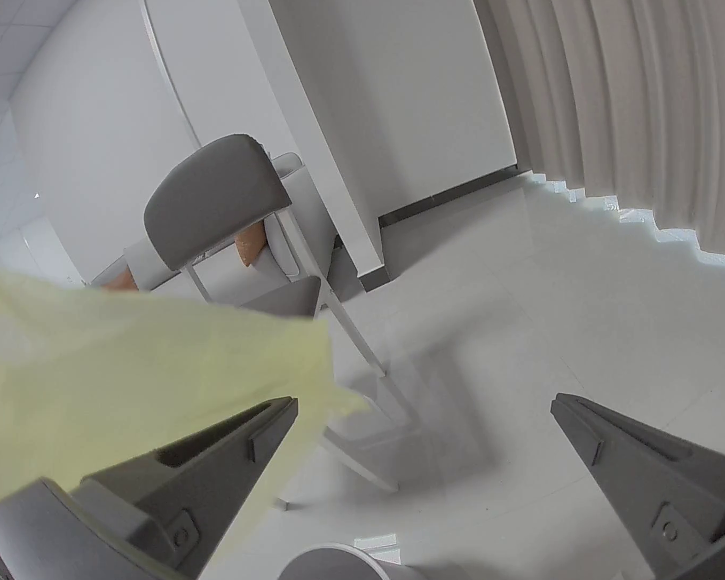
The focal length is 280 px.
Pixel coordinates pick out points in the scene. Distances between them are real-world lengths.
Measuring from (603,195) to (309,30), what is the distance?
6.307ft

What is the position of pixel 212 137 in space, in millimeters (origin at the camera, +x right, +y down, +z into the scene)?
(-1046, -974, 1631)

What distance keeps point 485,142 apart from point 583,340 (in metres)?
1.544

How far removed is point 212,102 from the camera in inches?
59.26

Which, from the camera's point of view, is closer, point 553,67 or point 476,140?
point 553,67

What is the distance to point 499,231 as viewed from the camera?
4.082ft

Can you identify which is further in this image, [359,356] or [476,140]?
[476,140]

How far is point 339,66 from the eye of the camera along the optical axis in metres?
1.403

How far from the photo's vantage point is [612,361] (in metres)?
0.517

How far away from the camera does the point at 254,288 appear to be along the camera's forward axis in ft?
4.195

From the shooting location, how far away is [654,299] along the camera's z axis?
21.29 inches

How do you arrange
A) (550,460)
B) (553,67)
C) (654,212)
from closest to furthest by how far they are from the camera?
(550,460), (654,212), (553,67)

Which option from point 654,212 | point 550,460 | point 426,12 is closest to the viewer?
point 550,460

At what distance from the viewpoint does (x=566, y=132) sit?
98.7cm

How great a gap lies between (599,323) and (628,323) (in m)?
0.087

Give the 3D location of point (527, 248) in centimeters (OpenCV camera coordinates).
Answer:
(70.3, -17.2, 104.1)

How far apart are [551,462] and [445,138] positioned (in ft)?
5.919

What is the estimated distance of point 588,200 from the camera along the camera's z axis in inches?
42.64

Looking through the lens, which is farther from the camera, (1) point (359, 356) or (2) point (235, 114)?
(2) point (235, 114)

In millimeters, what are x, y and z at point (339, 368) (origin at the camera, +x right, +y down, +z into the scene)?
(-88, 287, 1021)

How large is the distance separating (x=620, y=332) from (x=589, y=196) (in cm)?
85.8

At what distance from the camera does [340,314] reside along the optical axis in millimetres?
743

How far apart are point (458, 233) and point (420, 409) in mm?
1002
